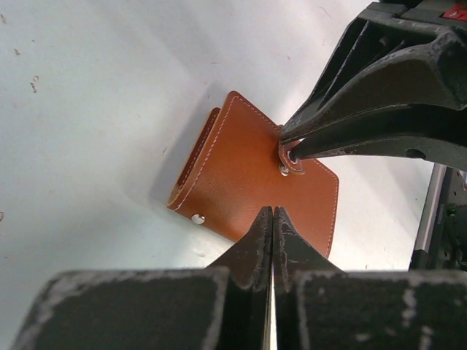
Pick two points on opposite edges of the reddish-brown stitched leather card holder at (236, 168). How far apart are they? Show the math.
Actual size ~ 10.6 cm
Edges: (194, 145), (334, 225)
Size in pixels = sqrt((334 - 194)**2 + (225 - 145)**2) = 161 px
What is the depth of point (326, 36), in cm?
30.9
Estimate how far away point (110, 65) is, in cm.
16.0
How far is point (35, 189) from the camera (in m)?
0.13
